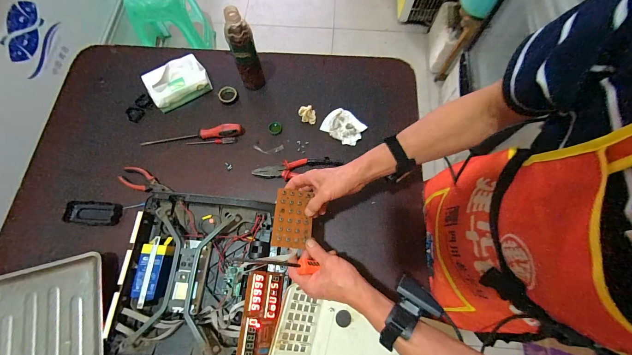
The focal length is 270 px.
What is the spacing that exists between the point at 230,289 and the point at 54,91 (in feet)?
3.906

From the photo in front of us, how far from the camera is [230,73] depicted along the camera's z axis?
74.1 cm

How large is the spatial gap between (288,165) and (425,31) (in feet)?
5.333

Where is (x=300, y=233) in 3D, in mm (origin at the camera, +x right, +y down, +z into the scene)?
(-28, 101, 487)

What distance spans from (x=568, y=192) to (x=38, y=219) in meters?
0.979

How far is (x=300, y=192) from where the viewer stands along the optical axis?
523 millimetres

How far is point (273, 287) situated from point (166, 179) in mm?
370

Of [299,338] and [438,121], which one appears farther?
[299,338]

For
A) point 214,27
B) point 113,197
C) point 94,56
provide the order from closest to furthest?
1. point 113,197
2. point 94,56
3. point 214,27

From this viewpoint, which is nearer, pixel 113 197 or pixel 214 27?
pixel 113 197

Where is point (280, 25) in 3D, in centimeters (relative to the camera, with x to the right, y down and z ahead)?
(-22.4, -96.4, 171.9)

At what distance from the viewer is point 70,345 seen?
0.524 meters

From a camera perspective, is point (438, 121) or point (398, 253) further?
point (398, 253)

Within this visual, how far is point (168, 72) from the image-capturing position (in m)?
0.663

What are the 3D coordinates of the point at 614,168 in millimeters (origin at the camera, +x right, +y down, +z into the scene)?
(248, -8, 225)

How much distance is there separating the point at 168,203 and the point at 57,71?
101.6 cm

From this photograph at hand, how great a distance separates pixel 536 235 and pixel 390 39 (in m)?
1.754

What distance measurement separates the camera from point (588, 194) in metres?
0.249

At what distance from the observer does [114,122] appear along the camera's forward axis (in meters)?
0.697

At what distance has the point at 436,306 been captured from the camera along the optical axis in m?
0.396

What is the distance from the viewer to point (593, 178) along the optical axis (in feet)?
0.802

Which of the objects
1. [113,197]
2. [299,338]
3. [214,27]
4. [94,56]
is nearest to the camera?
[299,338]

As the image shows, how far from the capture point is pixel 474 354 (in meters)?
0.343
